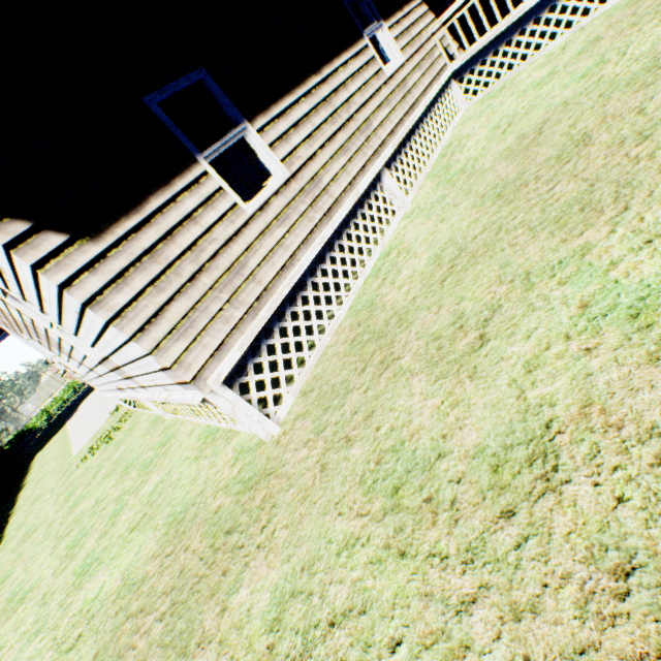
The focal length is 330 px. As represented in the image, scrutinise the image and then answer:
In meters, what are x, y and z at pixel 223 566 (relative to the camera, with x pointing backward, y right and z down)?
(-3.07, -0.99, 2.19)

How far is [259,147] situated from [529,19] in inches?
296

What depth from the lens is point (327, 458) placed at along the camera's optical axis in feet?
10.3

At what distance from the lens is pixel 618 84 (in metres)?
4.31

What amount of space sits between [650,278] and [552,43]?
856 centimetres

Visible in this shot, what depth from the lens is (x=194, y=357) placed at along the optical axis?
356 centimetres

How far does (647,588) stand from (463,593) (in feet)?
2.54

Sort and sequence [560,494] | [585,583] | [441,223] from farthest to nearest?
[441,223], [560,494], [585,583]

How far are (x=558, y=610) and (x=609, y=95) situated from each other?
5.71m

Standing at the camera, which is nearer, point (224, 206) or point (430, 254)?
point (224, 206)

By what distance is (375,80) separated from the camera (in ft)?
21.3

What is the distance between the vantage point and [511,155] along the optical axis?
5.01m

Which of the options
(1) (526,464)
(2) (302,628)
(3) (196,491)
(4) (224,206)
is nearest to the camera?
(1) (526,464)

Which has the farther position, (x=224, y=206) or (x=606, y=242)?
(x=224, y=206)

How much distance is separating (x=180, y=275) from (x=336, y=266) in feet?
7.85

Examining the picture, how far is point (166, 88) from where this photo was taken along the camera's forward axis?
150 inches

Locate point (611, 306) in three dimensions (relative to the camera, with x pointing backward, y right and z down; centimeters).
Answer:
(-225, 192, -17)

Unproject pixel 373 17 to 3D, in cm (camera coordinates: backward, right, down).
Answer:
(-693, 90, -658)

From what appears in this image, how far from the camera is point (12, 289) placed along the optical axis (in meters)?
4.08

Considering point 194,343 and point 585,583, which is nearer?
point 585,583

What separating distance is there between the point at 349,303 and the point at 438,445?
3.13m

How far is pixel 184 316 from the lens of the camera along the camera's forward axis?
11.7 feet

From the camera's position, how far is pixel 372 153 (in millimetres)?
6070
